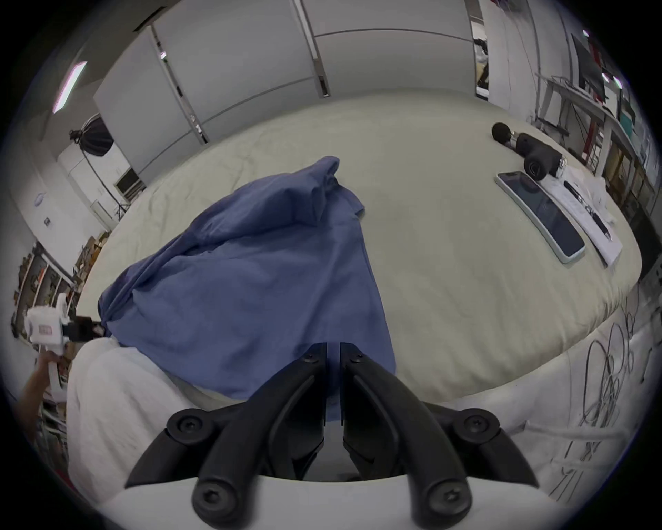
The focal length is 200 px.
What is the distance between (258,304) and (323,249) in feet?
0.262

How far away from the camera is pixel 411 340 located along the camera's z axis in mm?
130

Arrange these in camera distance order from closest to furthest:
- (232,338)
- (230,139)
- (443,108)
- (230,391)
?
(230,391) → (232,338) → (443,108) → (230,139)

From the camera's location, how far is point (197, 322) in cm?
16.8

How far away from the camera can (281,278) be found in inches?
6.97

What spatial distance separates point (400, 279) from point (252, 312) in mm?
134

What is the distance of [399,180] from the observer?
0.223m

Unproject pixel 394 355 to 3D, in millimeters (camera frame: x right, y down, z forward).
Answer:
(46, 65, 128)

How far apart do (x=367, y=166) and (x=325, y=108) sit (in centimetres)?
49.5

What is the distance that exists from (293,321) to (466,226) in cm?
19.0

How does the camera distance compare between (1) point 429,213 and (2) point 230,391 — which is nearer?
(2) point 230,391

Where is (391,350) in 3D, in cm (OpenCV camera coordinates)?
(4.4, 6.2, 13.1)

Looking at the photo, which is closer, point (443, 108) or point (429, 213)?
point (429, 213)

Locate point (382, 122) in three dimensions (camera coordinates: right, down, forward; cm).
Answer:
(11.3, -31.2, 34.6)

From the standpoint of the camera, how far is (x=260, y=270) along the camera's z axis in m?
0.182

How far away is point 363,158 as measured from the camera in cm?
26.7

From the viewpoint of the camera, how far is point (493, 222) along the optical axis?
0.160 meters

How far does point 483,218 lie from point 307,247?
19.1 centimetres

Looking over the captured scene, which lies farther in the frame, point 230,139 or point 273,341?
point 230,139

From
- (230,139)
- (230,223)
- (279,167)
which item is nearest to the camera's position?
(230,223)

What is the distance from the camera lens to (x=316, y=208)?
0.193m

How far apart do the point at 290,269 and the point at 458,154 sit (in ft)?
1.000

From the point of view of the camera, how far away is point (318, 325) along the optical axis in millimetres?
150
